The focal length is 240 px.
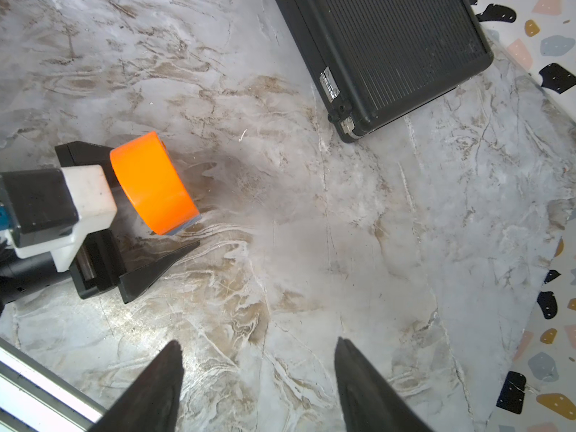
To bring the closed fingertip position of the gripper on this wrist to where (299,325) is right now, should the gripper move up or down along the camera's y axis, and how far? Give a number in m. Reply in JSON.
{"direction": "down", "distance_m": 0.074}

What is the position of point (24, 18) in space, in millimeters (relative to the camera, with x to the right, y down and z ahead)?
(-287, -201, 231)

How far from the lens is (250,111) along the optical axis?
0.302 m

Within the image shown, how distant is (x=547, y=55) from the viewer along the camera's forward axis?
461 millimetres

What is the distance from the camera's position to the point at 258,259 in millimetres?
289

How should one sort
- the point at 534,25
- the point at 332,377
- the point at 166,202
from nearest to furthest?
the point at 166,202, the point at 332,377, the point at 534,25

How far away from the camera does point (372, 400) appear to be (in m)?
0.069

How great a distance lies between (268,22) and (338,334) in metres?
0.388

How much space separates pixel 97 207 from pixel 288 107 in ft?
0.837

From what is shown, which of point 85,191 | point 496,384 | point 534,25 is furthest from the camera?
point 534,25

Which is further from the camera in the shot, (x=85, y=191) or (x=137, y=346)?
(x=137, y=346)

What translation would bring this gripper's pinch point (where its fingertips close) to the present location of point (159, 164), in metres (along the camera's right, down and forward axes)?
(-0.072, -0.081, 0.052)

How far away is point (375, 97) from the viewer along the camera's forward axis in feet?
0.923

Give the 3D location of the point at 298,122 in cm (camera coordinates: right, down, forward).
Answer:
(1.2, -11.4, 32.1)

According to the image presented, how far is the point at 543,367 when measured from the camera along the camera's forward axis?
41.6 cm

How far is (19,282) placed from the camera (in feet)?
0.529

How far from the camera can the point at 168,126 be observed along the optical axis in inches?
10.61

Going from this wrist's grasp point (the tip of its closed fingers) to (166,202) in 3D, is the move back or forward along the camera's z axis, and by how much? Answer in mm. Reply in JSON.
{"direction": "forward", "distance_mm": 55}

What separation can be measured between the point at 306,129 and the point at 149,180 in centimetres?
22.7

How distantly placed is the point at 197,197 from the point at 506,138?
487 millimetres

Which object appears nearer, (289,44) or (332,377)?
(332,377)

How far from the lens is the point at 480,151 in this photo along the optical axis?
41.1 cm

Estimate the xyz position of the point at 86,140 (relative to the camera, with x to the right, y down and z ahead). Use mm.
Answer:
(-221, -77, 241)

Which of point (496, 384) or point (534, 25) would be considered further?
point (534, 25)

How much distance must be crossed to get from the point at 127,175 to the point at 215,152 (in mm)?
150

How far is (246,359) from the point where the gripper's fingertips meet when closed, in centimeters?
21.1

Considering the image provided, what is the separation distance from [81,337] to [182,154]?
0.208 metres
